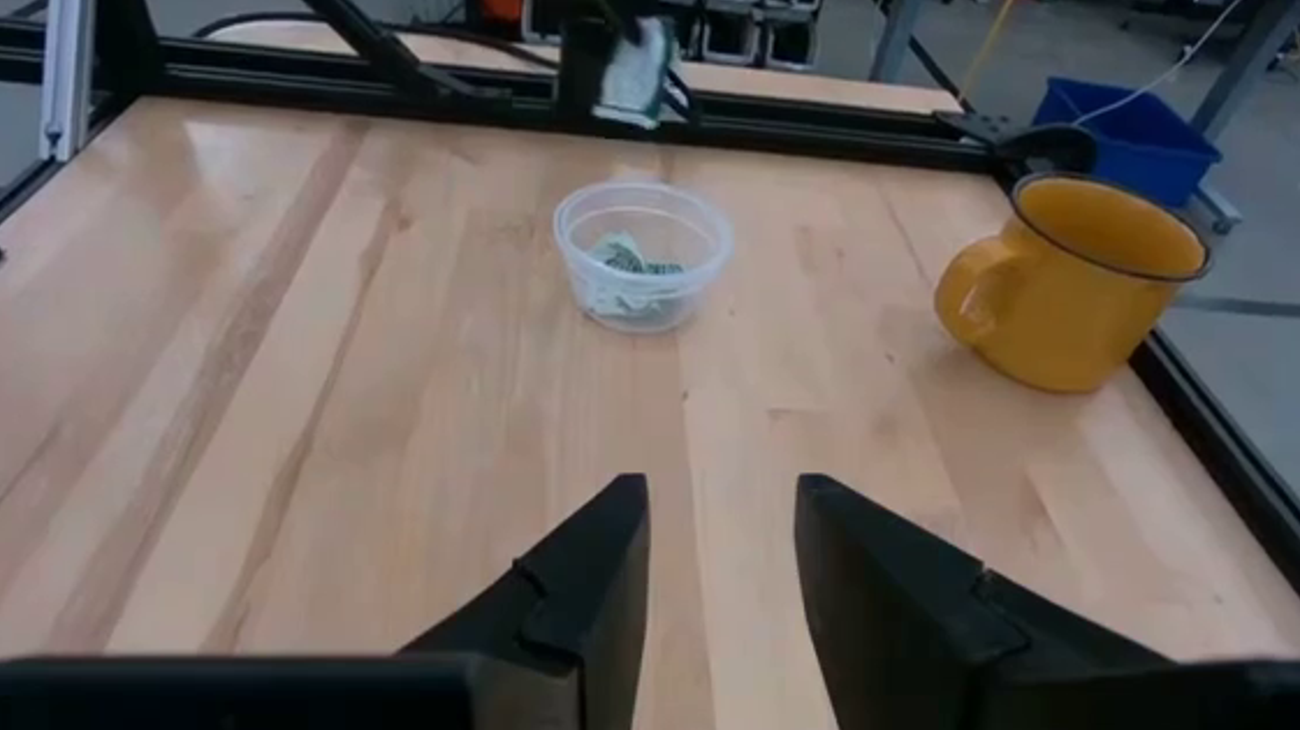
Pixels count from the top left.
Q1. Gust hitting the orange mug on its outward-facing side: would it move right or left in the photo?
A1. left

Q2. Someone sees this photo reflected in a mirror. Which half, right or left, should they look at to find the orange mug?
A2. left

